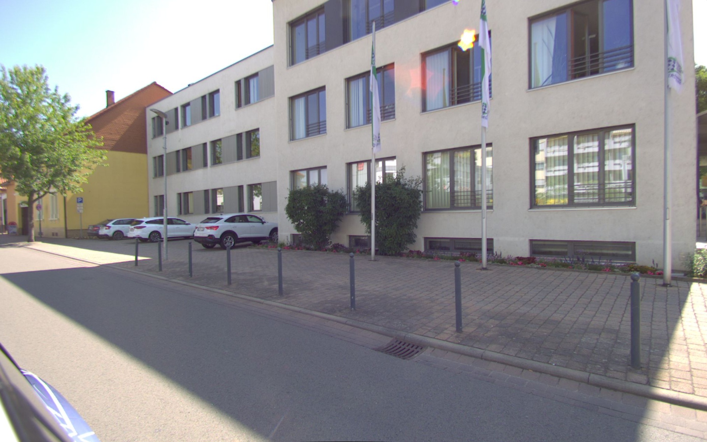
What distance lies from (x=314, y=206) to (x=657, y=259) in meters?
9.66

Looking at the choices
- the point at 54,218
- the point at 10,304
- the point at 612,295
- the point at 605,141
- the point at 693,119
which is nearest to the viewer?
the point at 612,295

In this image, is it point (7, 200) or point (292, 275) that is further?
point (7, 200)

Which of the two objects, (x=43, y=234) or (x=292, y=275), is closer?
(x=292, y=275)

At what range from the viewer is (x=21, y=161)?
22601 mm

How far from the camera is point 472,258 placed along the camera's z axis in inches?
401

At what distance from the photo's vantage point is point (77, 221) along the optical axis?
93.7 feet

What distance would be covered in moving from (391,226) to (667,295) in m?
6.76

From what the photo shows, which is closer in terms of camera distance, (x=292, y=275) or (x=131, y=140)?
(x=292, y=275)

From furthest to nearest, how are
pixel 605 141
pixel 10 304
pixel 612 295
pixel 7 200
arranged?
pixel 7 200, pixel 605 141, pixel 10 304, pixel 612 295

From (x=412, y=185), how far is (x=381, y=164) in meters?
2.43

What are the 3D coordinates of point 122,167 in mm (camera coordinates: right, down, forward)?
(-18974, -4290, 30939)

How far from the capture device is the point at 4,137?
22.0 metres

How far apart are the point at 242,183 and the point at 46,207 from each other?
832 inches

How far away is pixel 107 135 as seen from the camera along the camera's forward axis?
30132 millimetres

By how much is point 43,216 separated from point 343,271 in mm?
35854

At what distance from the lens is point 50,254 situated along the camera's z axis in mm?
17283

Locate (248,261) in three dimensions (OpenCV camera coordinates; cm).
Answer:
(-331, 136, 1226)

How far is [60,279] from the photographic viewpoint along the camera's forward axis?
9.64 m

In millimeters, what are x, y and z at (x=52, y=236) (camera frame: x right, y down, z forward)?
(-24583, 1327, 30545)

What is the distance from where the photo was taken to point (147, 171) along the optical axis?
3239 centimetres

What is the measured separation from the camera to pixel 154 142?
103 feet

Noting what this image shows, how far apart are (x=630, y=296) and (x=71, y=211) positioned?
34190 millimetres
